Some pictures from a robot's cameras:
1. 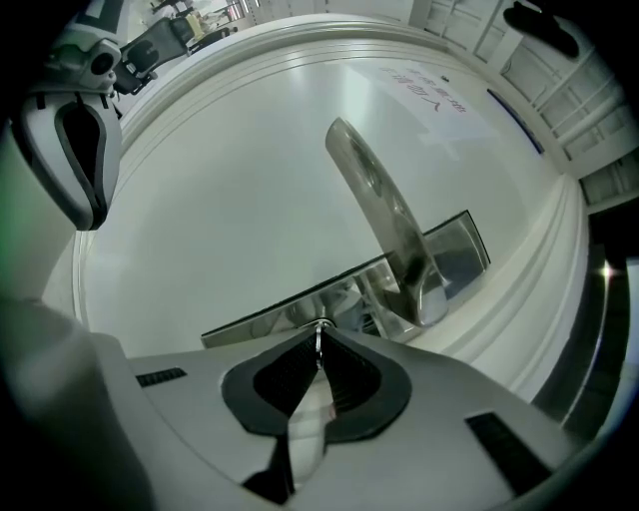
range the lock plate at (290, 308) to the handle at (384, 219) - 0.102 meters
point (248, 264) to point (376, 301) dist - 0.123 meters
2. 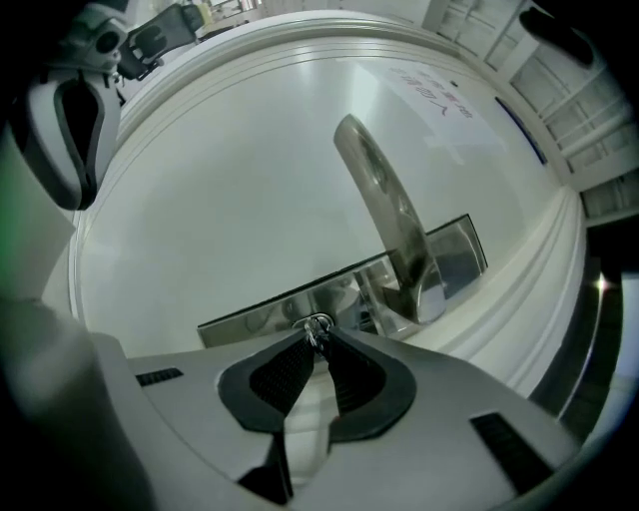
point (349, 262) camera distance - 0.134 meters
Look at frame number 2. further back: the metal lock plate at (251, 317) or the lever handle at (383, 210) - the metal lock plate
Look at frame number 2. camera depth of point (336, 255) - 0.136 meters
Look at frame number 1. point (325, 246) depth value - 0.138 meters
